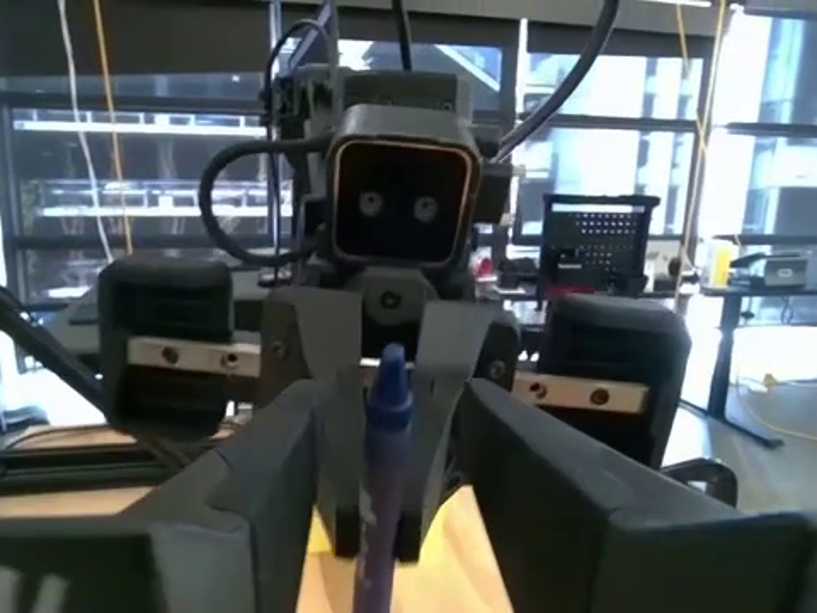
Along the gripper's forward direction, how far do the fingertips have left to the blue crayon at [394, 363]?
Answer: 0.5 cm.
